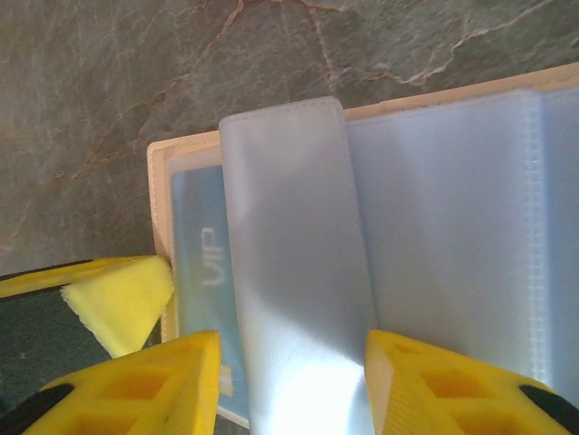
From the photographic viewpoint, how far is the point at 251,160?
0.304 feet

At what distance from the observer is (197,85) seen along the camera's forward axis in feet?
0.463

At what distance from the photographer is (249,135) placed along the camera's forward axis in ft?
0.302

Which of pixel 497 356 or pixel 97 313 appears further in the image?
pixel 97 313

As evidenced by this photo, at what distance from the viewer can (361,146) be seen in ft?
0.299

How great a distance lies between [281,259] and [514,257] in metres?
0.053

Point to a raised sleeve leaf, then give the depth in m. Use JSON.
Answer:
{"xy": [289, 227], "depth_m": 0.091}

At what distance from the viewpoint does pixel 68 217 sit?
21.1 cm

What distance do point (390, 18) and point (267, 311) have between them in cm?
8.6

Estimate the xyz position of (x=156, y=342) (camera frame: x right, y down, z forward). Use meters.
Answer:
(-0.061, 0.057, 0.157)

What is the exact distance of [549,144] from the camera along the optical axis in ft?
0.230

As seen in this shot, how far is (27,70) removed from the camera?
0.796 feet

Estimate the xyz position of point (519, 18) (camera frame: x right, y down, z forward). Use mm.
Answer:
(51, -44, 78)

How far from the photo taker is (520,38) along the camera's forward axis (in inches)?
3.08

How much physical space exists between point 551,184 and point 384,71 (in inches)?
1.98

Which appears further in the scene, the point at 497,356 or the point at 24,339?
the point at 24,339

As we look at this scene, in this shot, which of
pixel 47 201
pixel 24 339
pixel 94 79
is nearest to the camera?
pixel 24 339

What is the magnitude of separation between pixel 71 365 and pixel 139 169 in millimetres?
88
